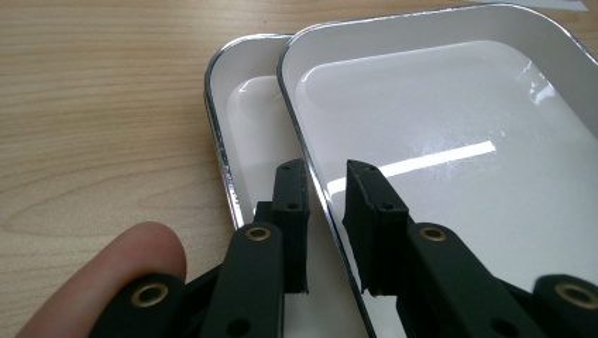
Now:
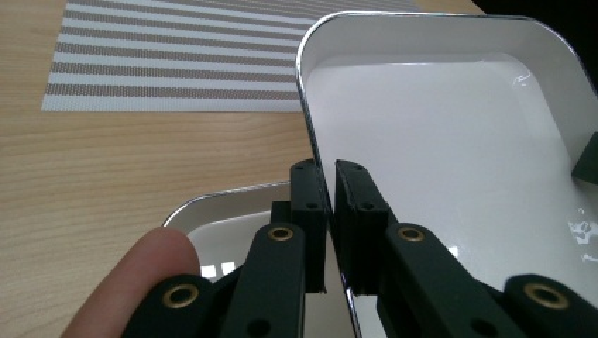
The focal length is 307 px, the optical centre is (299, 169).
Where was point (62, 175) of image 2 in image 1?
[87, 33]
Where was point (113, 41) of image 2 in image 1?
out of view
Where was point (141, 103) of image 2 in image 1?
out of view
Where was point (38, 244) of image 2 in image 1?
[70, 103]
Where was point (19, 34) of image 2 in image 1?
out of view
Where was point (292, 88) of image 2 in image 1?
out of view
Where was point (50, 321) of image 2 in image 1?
[96, 183]
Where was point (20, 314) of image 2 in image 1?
[62, 173]
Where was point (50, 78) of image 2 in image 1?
out of view
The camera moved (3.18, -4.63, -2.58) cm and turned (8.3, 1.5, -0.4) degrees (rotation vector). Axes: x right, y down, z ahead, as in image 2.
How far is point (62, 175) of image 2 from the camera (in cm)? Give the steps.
In image 1: (87, 33)
Lens distortion: small
Corrected for the turn = (87, 33) rotated by (-8.3, -1.5, 0.4) degrees = (87, 80)
Disparity in y = 80 − 175 = -95 px
Pixels from centre = 80 − 169 = -89 px
Depth = (focal length × move down − pixels from centre × move ahead) ÷ disparity = (307 × (-4.63) − (-89) × (-2.58)) ÷ (-95) = (-1421.41 − 229.62) ÷ (-95) = -1651.03 ÷ (-95) = 17.4 cm
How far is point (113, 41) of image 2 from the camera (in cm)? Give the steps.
In image 1: out of view, so can't triangulate
Estimated depth ≈ 24.3 cm
